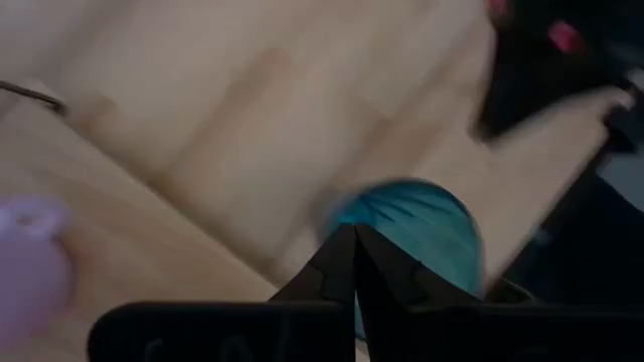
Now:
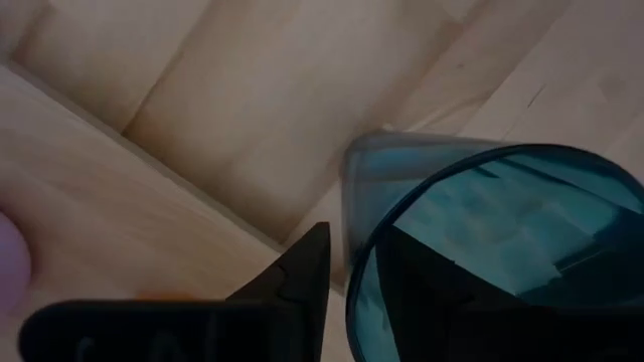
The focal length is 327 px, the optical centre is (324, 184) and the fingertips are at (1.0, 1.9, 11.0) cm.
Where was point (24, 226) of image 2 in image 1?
[72, 255]
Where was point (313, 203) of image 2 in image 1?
[287, 247]
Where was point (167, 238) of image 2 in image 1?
[179, 268]
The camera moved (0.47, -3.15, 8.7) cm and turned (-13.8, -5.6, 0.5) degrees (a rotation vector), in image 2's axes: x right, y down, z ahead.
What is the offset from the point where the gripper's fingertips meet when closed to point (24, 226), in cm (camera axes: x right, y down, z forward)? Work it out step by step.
In image 1: (72, 255)
Lens distortion: small
Without the rotation = (72, 255) rotated by (13.8, 5.6, -0.5) degrees = (125, 175)
Parallax in x = 125 - 24 = 101 px
Pixels from centre = 125 - 324 = -199 px
Depth = (focal length * move right - pixels from centre * move ahead) / parallax = (327 * 0.47 - (-199) * 8.7) / 101 = (153.69 - (-1731.3)) / 101 = 1884.99 / 101 = 18.7 cm
Right of the camera ~ -17.4 cm
Down from the camera ~ 2.4 cm
From the fingertips = (right, down, depth) - fingertips = (-17.4, 2.4, 18.7) - (1.0, 1.9, 11.0) = (-18.4, 0.5, 7.7) cm
Would closing now pinch that exact spot? no
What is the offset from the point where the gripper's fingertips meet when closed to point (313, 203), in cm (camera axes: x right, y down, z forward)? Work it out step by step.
In image 1: (287, 247)
Lens distortion: small
Without the rotation = (287, 247) rotated by (13.8, 5.6, -0.5) degrees = (320, 167)
Parallax in y = 167 - 203 = -36 px
Pixels from centre = 167 - 184 = -17 px
Depth = (focal length * move down - pixels from centre * move ahead) / parallax = (327 * (-3.15) - (-17) * 8.7) / (-36) = (-1030.05 - (-147.9)) / (-36) = -882.15 / (-36) = 24.5 cm
Right of the camera = (x - centre x) * depth / focal length = (313 - 324) * 24.5 / 327 = -0.8 cm
Down from the camera = (y - centre y) * depth / focal length = (203 - 184) * 24.5 / 327 = 1.4 cm
From the fingertips = (right, down, depth) - fingertips = (-0.8, 1.4, 24.5) - (1.0, 1.9, 11.0) = (-1.8, -0.5, 13.5) cm
Would closing now pinch that exact spot? no
